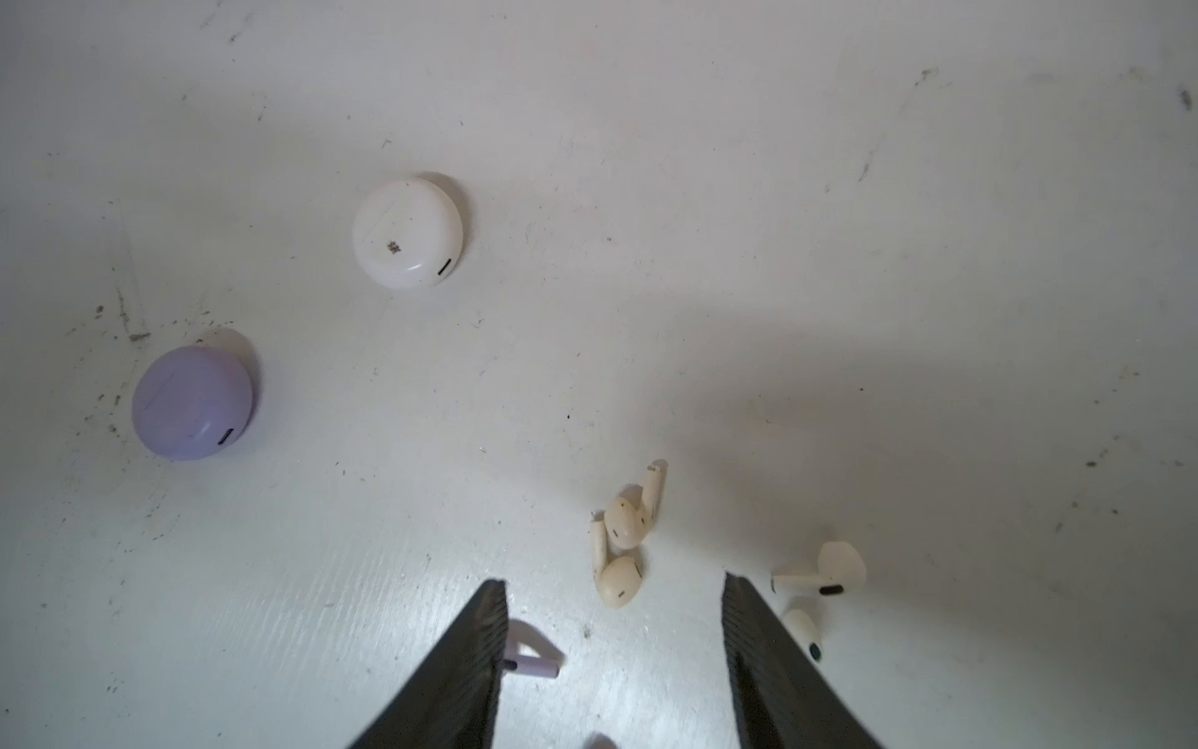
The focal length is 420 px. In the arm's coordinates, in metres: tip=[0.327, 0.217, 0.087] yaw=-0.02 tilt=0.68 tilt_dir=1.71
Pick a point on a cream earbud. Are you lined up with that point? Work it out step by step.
Cream earbud: pixel (618, 578)
Spot straight below the gripper: (632, 545)
Offset right in the picture ≈ -0.006 m
Offset up in the picture ≈ -0.011 m
Picture right, in the arm's axes = (cos(yaw), sin(yaw)) = (cos(-0.02), sin(-0.02)) = (1.000, -0.020)
Picture up, in the arm's axes = (-sin(yaw), cos(yaw)) = (0.020, 1.000)
Move = offset right * picture right + offset up * picture up = -0.006 * (1.000, -0.020) + (-0.011) * (0.020, 1.000) = (-0.006, -0.011) m
New position = tip + move = (0.327, 0.217) + (-0.006, -0.011) = (0.321, 0.206) m
Length of the move = sqrt((-0.006)^2 + (-0.011)^2) = 0.013 m
Lined up (within 0.02 m)? 0.013 < 0.02, so yes
